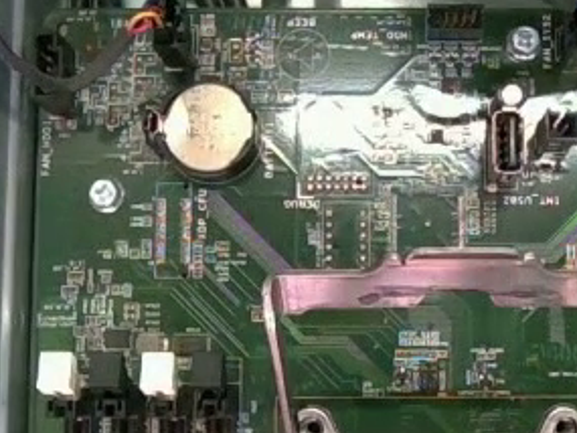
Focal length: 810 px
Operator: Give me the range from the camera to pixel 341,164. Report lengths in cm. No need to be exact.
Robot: 19 centimetres
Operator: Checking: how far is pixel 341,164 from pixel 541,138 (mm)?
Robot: 45 millimetres
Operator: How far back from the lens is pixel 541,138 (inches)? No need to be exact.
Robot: 7 inches
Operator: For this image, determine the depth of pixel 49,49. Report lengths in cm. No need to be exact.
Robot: 19 centimetres
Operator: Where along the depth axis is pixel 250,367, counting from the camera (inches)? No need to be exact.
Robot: 7 inches
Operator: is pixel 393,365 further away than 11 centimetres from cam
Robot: yes
